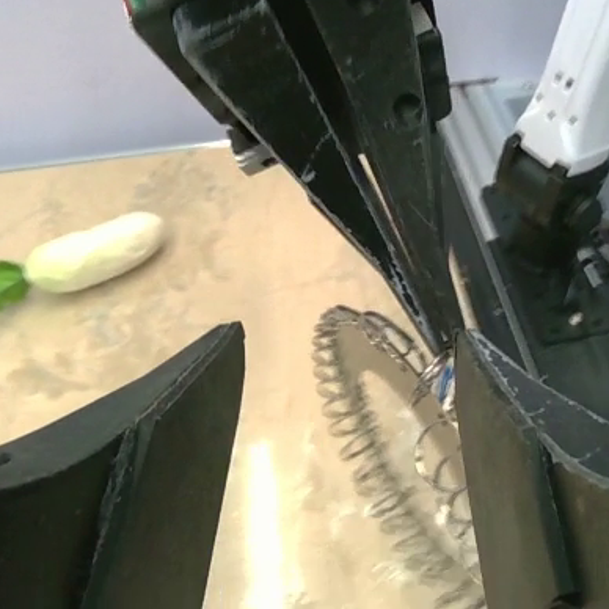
| camera range to the white vegetable | 56.9 cm |
| the white vegetable width (real) | 5.0 cm |
